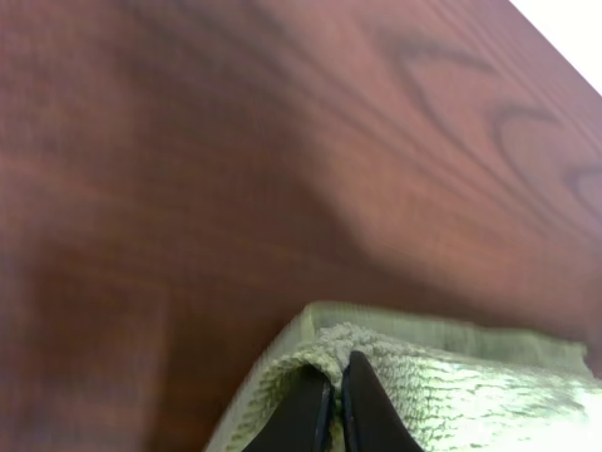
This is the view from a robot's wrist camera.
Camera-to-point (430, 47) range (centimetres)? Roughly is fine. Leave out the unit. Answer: 22
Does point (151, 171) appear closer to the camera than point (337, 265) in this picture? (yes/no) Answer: Yes
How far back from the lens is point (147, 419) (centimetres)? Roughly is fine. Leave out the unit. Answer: 13
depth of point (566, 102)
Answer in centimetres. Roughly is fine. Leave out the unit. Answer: 31
